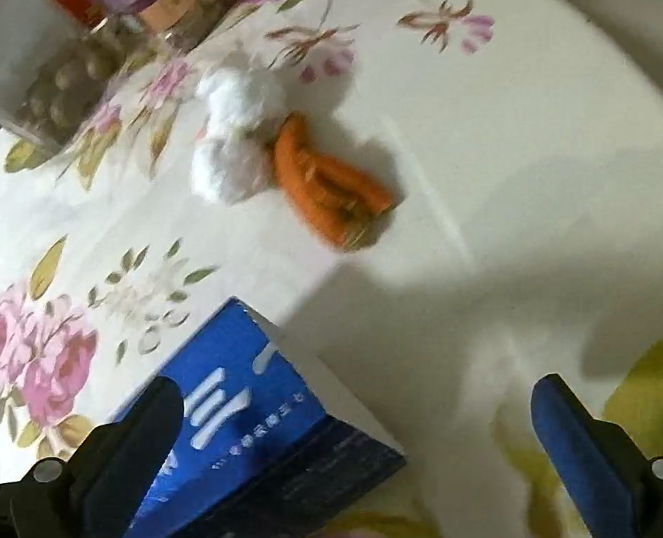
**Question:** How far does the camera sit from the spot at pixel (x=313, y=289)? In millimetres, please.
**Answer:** approx. 166 millimetres

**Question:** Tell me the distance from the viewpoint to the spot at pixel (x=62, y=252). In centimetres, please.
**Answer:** approx. 23.2 centimetres

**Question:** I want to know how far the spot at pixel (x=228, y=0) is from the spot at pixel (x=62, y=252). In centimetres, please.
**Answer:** approx. 19.1 centimetres

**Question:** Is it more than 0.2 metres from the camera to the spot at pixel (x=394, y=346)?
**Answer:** no

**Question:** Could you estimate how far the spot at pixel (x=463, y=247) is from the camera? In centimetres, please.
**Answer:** approx. 14.8 centimetres

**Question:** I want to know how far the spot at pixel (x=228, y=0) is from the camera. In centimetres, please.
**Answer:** approx. 23.1 centimetres

